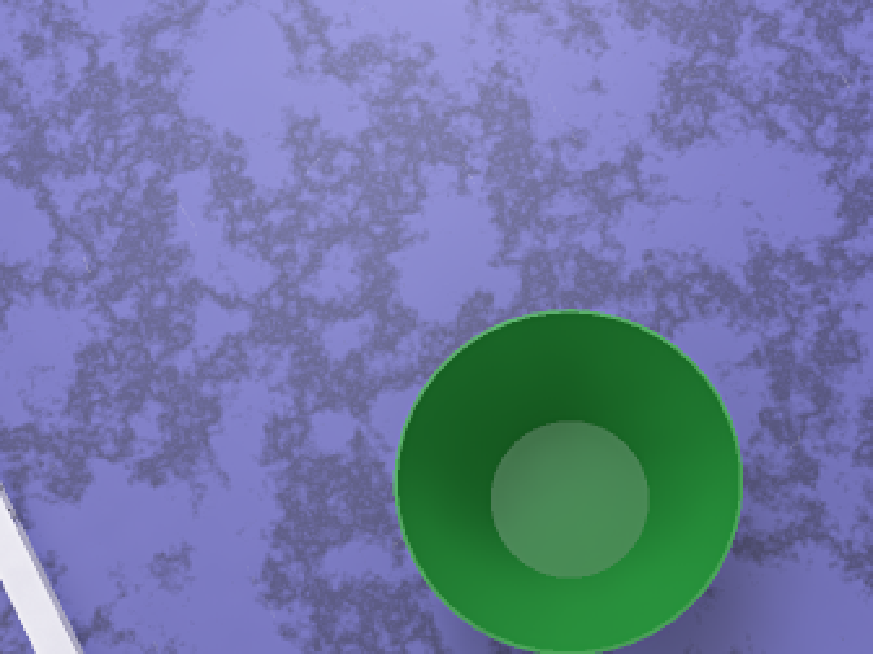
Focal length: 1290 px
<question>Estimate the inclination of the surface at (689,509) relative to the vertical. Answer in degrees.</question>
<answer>28°</answer>
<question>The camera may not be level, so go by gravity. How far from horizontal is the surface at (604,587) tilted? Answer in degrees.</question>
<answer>60°</answer>
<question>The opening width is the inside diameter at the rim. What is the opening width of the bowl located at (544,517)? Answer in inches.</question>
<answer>7 in</answer>
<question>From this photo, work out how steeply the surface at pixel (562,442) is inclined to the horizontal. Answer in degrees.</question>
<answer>0°</answer>
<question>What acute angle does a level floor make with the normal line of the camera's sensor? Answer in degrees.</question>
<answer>74°</answer>
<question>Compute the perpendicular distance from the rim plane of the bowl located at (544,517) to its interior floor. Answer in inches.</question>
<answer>3 in</answer>
